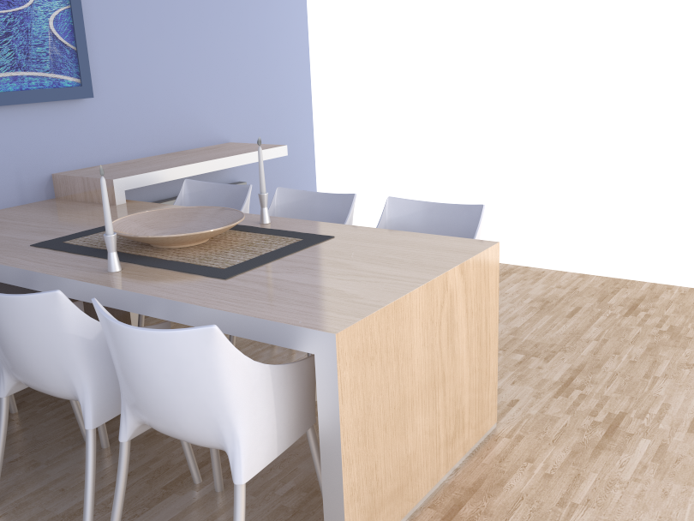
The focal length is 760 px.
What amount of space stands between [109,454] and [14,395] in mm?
788

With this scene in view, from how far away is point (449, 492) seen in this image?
2444 mm

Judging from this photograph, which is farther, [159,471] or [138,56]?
[138,56]

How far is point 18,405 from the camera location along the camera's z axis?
10.5 feet

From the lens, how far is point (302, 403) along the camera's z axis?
2.05 m

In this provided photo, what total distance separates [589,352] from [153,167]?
2.32 metres

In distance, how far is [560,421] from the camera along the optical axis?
2864 mm

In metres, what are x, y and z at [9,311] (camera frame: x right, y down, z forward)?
(-0.94, 0.14, 2.13)

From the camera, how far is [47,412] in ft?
10.3

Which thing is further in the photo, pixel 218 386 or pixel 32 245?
pixel 32 245

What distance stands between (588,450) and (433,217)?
1.08 m

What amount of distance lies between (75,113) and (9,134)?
38 centimetres

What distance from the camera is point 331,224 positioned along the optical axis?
302cm

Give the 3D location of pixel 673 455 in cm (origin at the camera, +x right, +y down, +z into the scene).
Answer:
(113, 67, 259)

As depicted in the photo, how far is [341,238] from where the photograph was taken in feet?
9.17

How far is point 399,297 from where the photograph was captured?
2.11 m

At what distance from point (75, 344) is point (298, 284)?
2.13 ft

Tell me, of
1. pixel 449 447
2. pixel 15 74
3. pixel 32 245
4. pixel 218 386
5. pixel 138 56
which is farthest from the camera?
pixel 138 56

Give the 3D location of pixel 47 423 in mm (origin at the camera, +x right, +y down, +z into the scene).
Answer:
(-1188, 648, 3038)

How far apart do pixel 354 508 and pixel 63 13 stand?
284cm

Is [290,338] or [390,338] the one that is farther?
[390,338]

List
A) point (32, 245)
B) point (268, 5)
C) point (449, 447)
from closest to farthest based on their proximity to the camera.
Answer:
point (449, 447) → point (32, 245) → point (268, 5)

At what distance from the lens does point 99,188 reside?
363 centimetres
